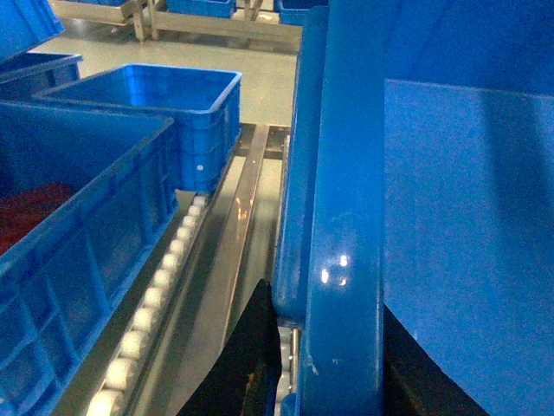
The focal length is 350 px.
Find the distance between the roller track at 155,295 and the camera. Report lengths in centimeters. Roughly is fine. around 47cm
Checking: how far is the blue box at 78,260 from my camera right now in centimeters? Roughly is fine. around 35cm
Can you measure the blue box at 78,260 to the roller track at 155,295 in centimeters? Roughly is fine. around 14cm
